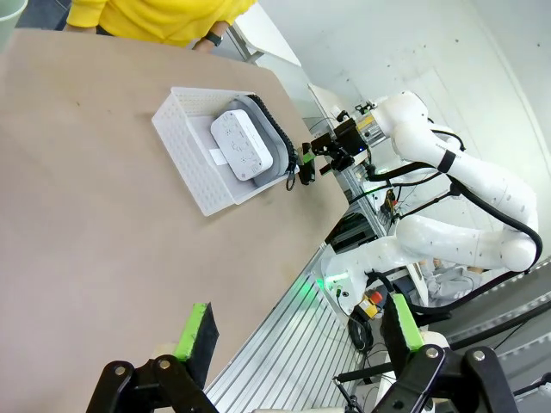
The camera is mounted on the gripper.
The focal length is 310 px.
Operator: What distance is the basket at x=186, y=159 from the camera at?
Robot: 479mm
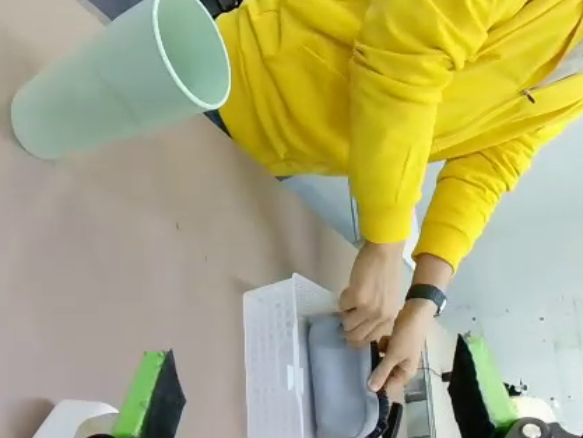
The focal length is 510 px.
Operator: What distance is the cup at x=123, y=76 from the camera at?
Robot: 294mm
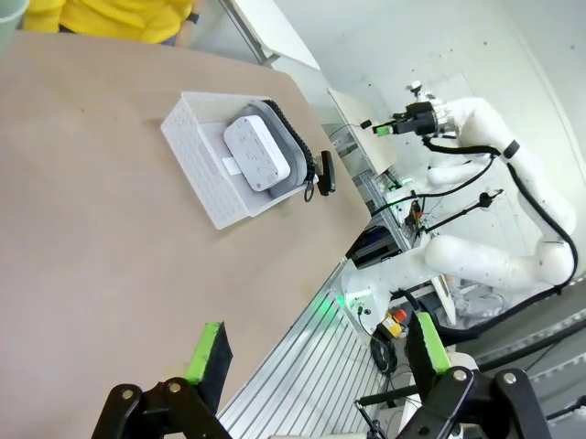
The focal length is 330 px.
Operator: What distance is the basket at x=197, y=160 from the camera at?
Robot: 472mm
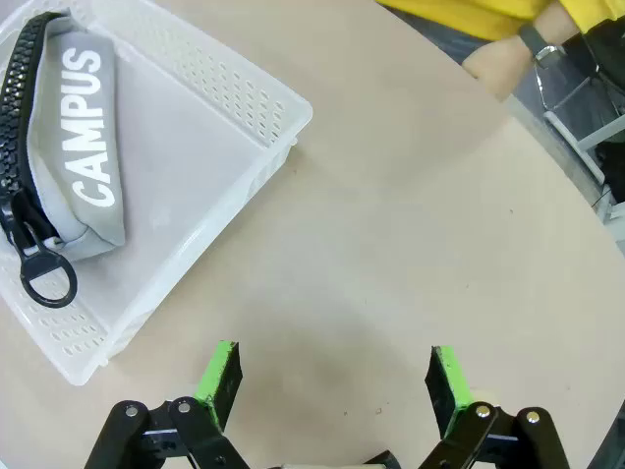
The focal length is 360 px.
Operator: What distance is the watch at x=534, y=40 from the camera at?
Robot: 309mm
